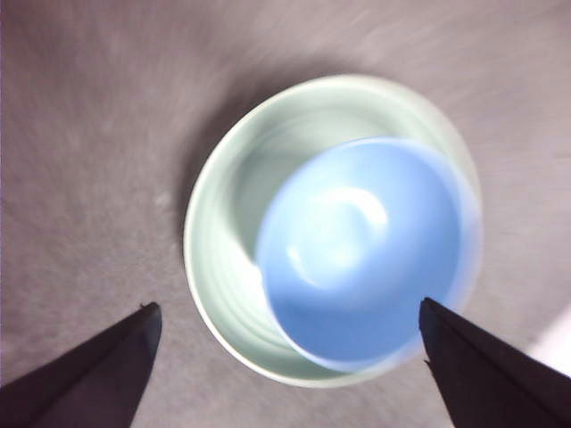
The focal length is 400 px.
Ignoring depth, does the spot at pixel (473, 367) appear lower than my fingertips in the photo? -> Yes.
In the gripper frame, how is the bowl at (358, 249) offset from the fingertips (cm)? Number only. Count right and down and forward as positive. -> 4.7, 5.5, 16.1
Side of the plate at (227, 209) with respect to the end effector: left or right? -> left
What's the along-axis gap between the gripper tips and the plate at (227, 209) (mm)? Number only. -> 138
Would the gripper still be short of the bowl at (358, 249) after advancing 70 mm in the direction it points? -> Yes.
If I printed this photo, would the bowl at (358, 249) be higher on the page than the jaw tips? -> Yes.
